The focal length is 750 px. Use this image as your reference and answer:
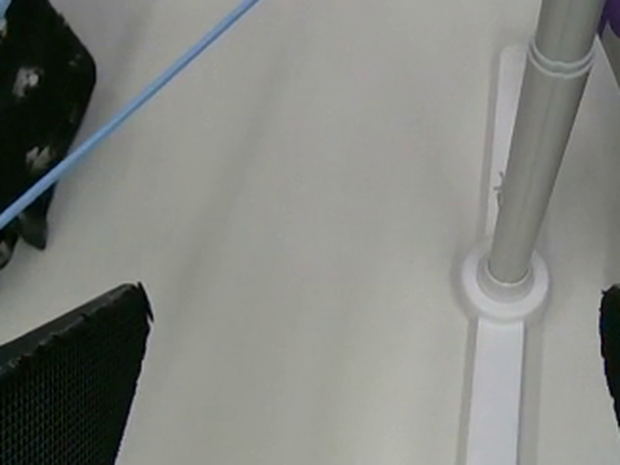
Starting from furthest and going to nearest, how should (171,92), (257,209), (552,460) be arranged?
1. (171,92)
2. (257,209)
3. (552,460)

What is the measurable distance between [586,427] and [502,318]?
84 millimetres

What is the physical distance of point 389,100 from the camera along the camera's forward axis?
0.558 meters

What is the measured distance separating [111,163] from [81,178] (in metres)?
0.024

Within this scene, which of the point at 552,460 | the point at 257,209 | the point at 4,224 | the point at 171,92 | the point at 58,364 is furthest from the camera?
the point at 171,92

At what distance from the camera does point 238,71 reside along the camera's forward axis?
58.1cm

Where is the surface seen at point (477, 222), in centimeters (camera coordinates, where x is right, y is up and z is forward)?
(11.6, 0.7, 51.0)

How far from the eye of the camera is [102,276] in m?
0.523

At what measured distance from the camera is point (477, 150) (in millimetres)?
534

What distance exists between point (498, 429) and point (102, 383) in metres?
0.349

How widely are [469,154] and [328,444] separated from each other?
0.224 metres

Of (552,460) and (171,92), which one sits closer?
(552,460)

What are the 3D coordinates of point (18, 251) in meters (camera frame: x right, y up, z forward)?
(-0.199, -0.012, 0.537)

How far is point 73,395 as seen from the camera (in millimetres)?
119

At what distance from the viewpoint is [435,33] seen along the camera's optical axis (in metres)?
0.580

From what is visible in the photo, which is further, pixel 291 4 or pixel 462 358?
pixel 291 4

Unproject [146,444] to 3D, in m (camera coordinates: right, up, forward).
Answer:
(-0.098, -0.129, 0.474)

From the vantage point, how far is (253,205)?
1.750ft

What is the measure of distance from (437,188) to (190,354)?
0.201 metres

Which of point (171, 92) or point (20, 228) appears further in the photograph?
point (171, 92)

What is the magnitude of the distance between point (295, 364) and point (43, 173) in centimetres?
21.9

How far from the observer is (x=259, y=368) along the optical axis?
486 millimetres

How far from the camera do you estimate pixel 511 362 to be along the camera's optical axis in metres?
0.449
